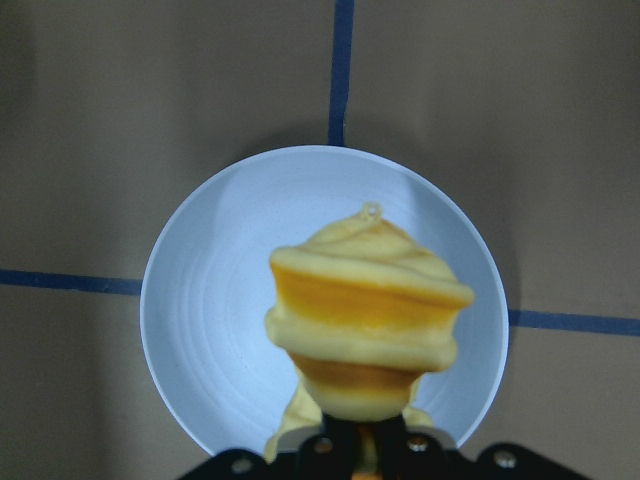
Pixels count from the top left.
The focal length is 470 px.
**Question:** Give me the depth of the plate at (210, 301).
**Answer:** 0.279 m

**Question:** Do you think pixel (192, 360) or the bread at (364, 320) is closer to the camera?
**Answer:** the bread at (364, 320)

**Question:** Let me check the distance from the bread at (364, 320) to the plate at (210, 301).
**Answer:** 0.171 m

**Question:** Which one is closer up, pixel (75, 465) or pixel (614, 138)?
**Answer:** pixel (614, 138)

